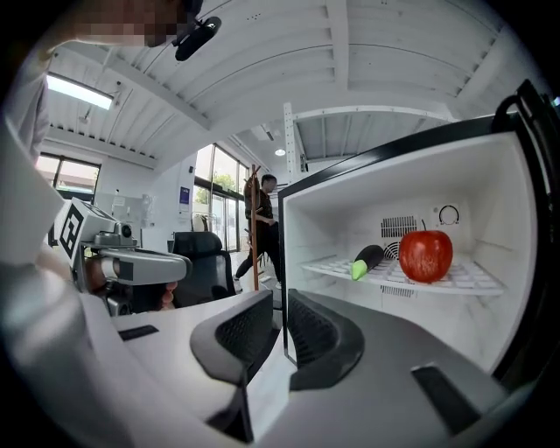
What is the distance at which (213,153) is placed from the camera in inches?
162.06

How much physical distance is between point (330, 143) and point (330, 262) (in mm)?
1012

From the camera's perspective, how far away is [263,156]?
568.8cm

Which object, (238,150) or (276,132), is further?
(238,150)

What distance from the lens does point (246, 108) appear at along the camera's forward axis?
54.14 inches

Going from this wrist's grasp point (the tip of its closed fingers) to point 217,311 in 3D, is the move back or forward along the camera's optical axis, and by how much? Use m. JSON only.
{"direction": "back", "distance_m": 0.044}

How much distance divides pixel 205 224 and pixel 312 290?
12.476ft

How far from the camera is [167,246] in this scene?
240.4 cm

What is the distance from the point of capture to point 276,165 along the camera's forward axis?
6.362 metres

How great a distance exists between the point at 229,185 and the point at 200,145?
10.912 feet

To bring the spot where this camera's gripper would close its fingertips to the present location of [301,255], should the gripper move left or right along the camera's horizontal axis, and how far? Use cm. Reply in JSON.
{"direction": "right", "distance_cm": 5.7}

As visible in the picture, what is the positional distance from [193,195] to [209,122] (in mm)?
2506

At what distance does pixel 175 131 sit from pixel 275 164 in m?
5.135

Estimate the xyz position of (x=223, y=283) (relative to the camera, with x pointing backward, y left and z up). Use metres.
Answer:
(-0.853, 0.405, -0.428)

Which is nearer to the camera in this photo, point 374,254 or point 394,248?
point 374,254

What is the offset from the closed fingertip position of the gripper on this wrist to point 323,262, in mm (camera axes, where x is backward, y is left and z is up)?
(-216, -117, -47)

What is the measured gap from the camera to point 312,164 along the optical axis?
121.6cm

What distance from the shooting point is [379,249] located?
0.237 m

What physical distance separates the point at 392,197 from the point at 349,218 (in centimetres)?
14.5

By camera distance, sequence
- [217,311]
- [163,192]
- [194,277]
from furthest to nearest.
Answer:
[163,192], [194,277], [217,311]

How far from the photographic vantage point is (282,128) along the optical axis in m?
3.904

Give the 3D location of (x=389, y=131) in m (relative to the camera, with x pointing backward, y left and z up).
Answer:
(-0.679, -0.798, 0.675)

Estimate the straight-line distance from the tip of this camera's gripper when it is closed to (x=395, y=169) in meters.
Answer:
0.190

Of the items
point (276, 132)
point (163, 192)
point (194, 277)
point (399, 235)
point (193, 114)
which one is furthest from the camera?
point (276, 132)

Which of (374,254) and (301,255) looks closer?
(374,254)

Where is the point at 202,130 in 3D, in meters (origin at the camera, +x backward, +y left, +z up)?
(-1.627, 1.210, 1.451)

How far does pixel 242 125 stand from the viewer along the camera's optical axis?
60.40 inches
